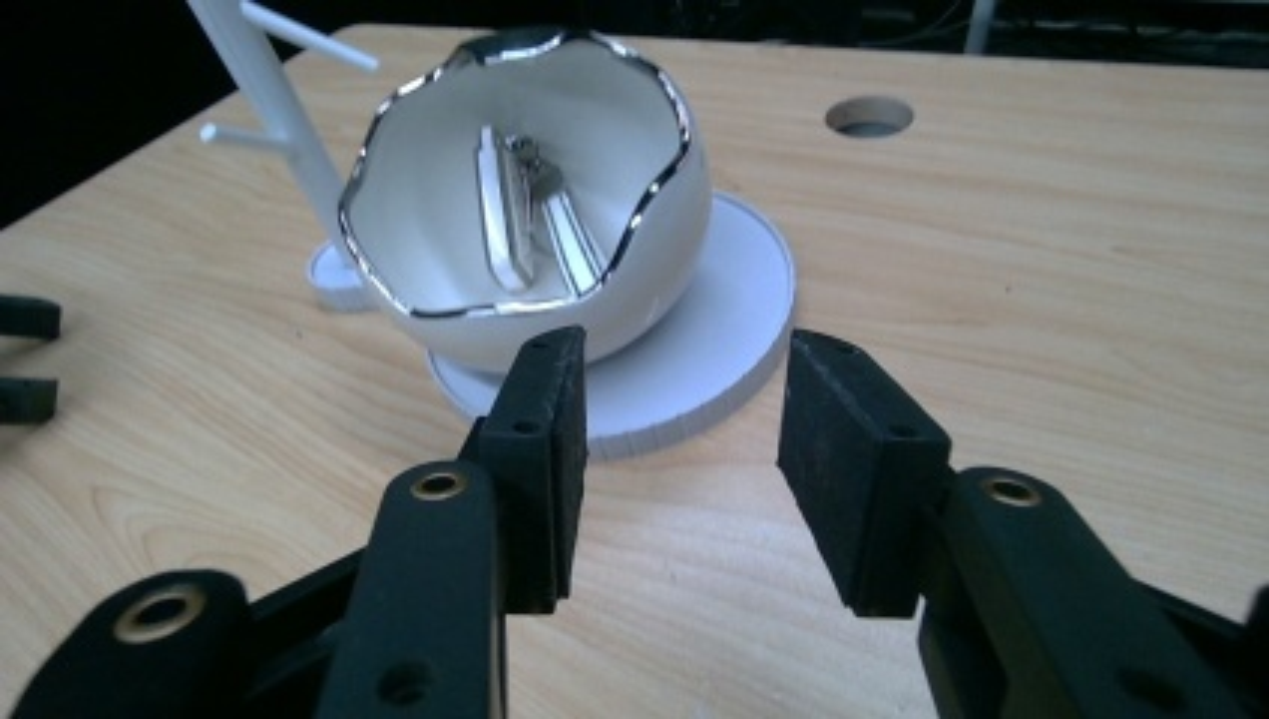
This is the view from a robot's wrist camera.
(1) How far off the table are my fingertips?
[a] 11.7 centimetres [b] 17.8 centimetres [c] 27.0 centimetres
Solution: [a]
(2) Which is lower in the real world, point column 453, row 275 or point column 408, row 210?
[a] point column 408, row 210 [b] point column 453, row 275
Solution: [b]
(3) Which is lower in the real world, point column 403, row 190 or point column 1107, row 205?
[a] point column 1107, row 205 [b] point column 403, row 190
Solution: [a]
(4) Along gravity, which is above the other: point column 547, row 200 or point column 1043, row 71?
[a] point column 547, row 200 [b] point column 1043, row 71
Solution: [a]
